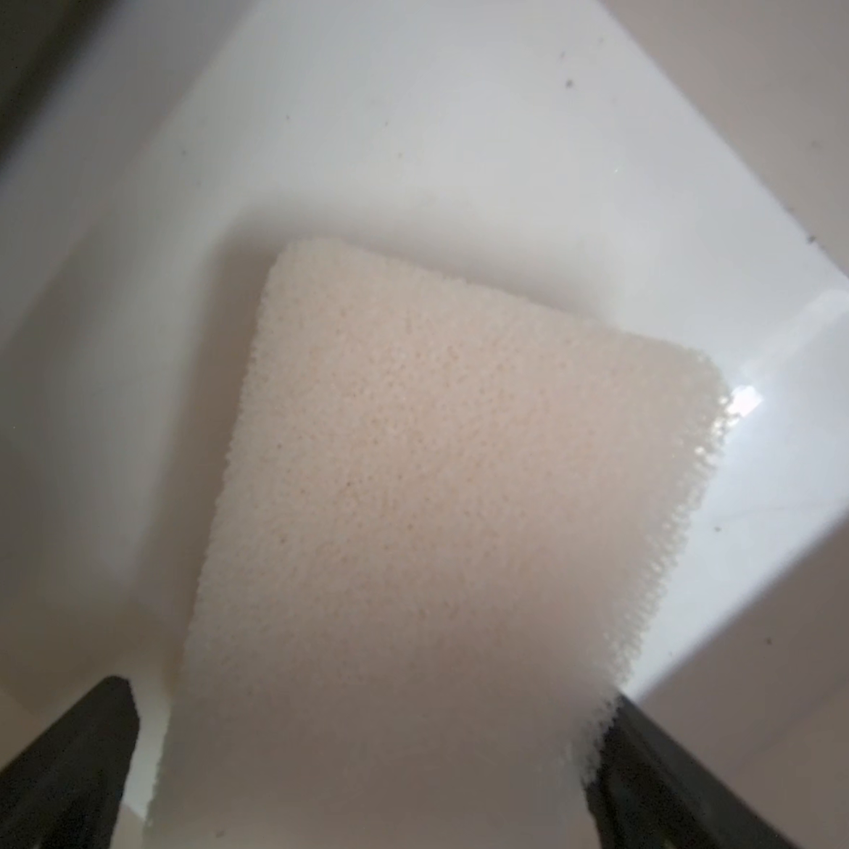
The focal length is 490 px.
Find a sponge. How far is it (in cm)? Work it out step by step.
Position in the image: (469, 463)
Edges: (209, 546), (639, 641)
Size in pixels = √((639 - 209)² + (641 - 546)²) = 440 px
Physical size ≈ 6.9 cm
Distance = focal length × physical size / size in pixels = 490 × 6.9 / 440 = 7.7 cm
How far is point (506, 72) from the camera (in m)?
0.091
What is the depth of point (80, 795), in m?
0.078
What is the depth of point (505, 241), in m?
0.095
